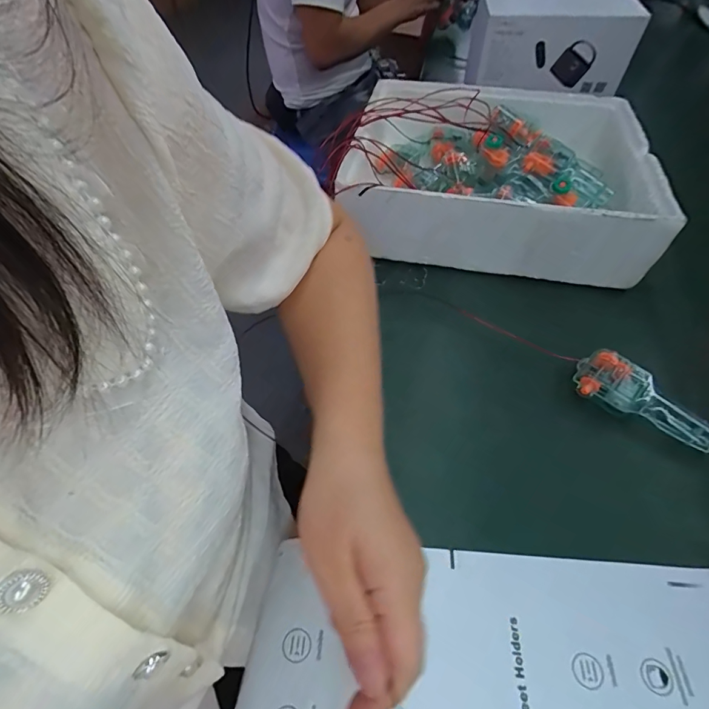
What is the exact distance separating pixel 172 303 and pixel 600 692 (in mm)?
365

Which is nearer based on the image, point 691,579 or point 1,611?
point 1,611

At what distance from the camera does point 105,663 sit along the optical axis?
0.599ft

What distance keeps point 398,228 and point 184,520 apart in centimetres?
39.7

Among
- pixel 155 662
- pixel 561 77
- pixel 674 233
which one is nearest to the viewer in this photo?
pixel 155 662

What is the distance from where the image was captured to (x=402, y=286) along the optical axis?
0.509 meters

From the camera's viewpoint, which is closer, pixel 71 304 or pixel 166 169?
pixel 71 304

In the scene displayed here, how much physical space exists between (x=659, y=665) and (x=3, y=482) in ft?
1.319

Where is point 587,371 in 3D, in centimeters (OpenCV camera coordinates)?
(23.4, 1.7, 41.9)

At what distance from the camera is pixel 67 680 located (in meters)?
0.172

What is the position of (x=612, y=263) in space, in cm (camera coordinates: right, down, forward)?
(29.8, -10.5, 47.9)

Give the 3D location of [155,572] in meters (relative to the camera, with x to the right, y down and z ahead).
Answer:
(-0.098, 0.108, 0.206)

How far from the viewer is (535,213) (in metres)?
0.445

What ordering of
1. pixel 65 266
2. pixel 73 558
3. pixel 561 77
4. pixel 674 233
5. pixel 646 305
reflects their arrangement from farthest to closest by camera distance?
1. pixel 561 77
2. pixel 646 305
3. pixel 674 233
4. pixel 73 558
5. pixel 65 266

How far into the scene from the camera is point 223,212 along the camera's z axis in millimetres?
235

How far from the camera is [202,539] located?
22.5cm

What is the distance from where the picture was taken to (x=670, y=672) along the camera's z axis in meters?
0.283

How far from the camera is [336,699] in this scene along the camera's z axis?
0.275 meters

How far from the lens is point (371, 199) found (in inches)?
18.65

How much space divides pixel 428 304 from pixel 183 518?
1.155ft

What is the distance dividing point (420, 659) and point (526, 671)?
0.140 m

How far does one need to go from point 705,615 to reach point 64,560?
1.348ft

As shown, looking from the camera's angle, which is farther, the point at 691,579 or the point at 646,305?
the point at 646,305
